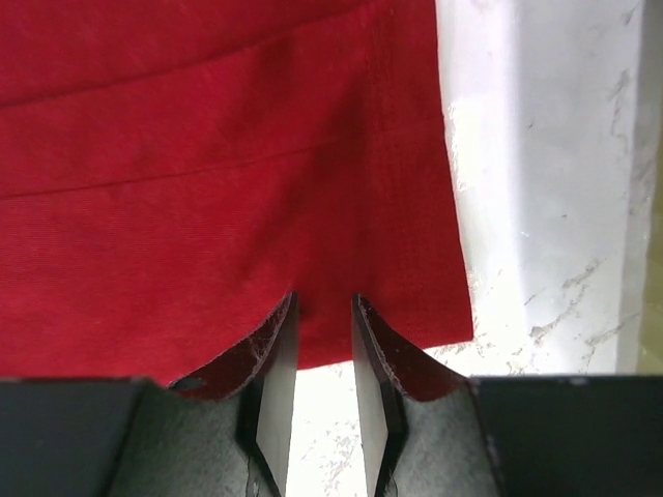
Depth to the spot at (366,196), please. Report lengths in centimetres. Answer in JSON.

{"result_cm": 14.9}

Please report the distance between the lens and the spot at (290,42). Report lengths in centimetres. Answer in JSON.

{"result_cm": 12.9}

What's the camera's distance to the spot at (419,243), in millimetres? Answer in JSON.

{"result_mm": 157}

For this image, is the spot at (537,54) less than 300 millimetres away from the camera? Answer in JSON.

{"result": true}

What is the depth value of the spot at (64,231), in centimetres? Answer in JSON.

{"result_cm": 14.7}

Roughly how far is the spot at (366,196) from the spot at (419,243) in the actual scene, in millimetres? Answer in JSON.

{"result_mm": 28}

